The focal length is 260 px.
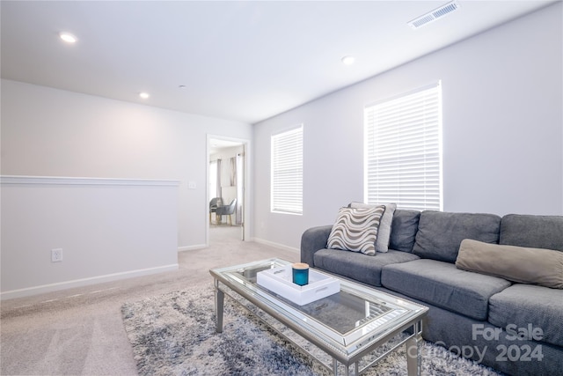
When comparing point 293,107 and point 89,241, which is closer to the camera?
point 89,241

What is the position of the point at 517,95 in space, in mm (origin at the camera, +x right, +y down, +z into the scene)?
(1962, -767, 2184)

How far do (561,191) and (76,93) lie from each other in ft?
18.3

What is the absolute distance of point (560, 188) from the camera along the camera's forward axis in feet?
6.48

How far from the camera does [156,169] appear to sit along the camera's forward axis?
448 centimetres

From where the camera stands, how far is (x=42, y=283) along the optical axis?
107 inches

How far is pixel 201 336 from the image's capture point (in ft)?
6.01

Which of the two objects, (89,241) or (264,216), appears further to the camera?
(264,216)

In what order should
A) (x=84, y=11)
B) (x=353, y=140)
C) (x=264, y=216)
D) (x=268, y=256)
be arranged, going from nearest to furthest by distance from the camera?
(x=84, y=11), (x=353, y=140), (x=268, y=256), (x=264, y=216)

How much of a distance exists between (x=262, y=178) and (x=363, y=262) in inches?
135

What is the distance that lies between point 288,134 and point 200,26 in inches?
101

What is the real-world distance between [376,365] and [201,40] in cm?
294

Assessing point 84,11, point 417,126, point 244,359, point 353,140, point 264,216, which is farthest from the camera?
point 264,216

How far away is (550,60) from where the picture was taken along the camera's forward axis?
80.1 inches

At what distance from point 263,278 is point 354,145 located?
2.39m

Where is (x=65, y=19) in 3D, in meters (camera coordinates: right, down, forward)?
(-1.81, -1.41, 2.20)

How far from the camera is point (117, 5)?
204 cm

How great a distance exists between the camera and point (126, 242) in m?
3.17

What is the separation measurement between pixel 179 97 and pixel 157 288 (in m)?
2.75

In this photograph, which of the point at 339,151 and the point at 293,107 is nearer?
the point at 339,151

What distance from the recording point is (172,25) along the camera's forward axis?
7.50ft

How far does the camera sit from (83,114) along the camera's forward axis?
3.88 m

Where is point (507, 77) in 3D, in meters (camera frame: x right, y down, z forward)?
(1.92, -0.93, 2.23)
